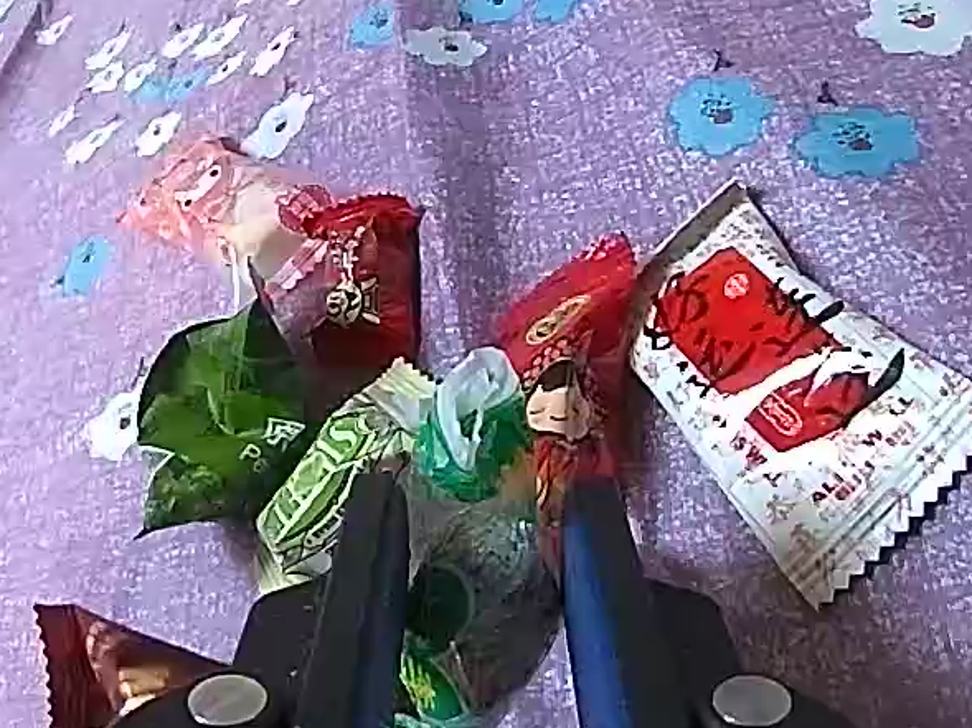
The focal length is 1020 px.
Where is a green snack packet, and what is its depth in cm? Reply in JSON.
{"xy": [223, 423], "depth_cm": 19.5}
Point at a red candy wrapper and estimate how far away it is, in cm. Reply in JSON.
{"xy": [563, 334], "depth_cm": 17.5}
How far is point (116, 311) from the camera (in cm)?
29.4
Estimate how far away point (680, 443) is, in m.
0.166
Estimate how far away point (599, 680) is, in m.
0.088
